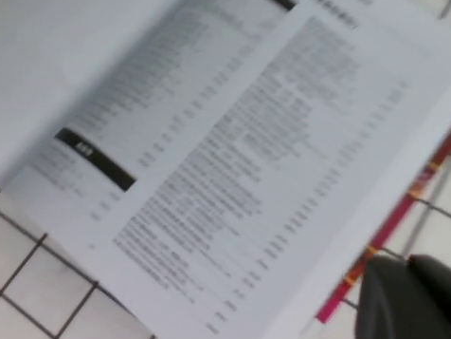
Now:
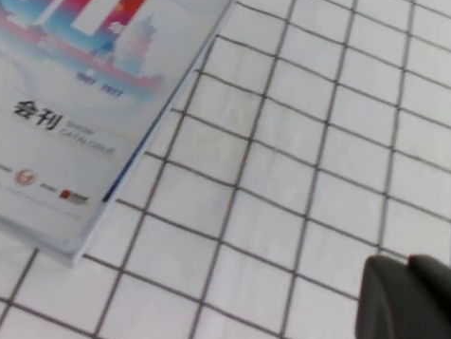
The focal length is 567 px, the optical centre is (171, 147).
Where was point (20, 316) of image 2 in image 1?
out of view
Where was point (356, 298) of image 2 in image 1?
out of view
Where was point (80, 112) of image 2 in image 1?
[276, 248]
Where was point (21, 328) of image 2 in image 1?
out of view
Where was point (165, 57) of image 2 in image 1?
[379, 188]
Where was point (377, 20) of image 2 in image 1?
out of view
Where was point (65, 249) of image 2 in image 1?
out of view
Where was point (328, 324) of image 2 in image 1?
out of view
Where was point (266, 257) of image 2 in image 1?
out of view
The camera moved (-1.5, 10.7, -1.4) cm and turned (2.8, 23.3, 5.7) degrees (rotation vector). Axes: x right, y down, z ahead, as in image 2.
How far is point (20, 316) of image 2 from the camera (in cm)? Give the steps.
Match in image 1: out of view, so can't triangulate
Depth ≈ 31.4 cm
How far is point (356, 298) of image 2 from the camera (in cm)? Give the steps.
Match in image 1: out of view, so can't triangulate
Depth ≈ 35.6 cm
